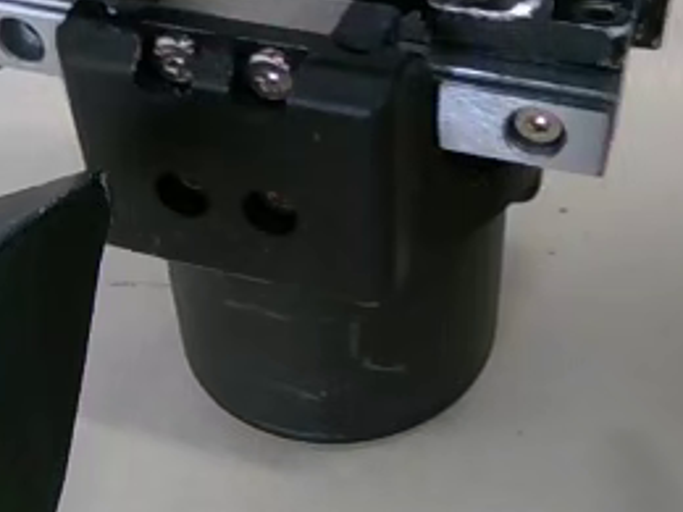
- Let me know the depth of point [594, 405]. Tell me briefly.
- Point [594, 405] has a depth from the camera of 15.0cm.
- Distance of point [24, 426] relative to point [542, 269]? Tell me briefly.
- Point [542, 269] and point [24, 426] are 10.4cm apart.
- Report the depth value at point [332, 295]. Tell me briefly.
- Point [332, 295] lies at roughly 11.3cm from the camera.
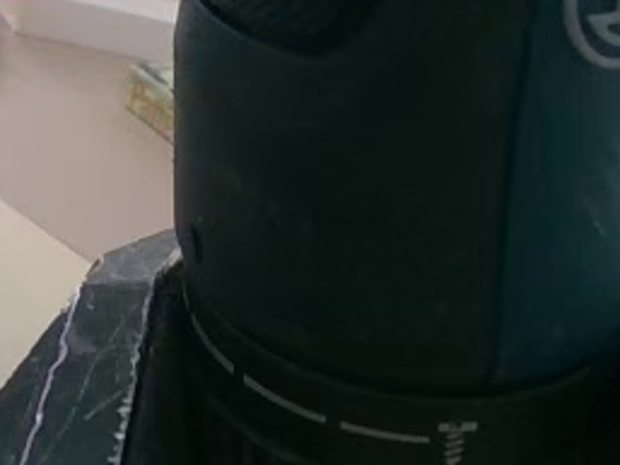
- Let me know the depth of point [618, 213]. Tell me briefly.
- Point [618, 213] has a depth from the camera of 6.6cm.
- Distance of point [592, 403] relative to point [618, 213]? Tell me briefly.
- Point [618, 213] and point [592, 403] are 1.8cm apart.
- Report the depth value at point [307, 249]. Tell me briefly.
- Point [307, 249] lies at roughly 6.6cm from the camera.
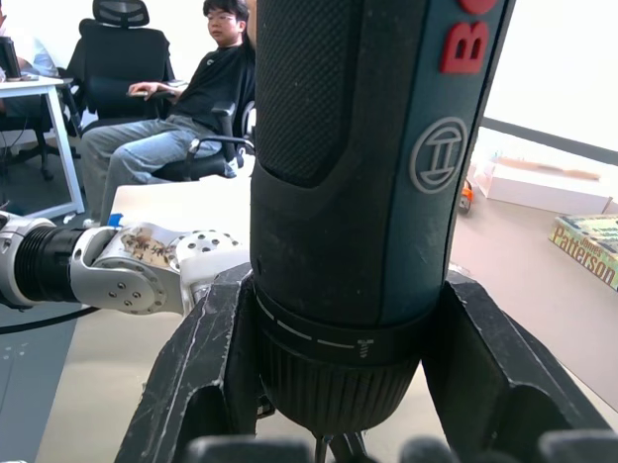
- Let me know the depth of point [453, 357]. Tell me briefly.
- Point [453, 357] has a depth from the camera of 7.1cm.
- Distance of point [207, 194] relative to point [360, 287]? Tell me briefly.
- Point [360, 287] and point [207, 194] are 59.1cm apart.
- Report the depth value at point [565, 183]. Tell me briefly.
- Point [565, 183] lies at roughly 60.3cm from the camera.
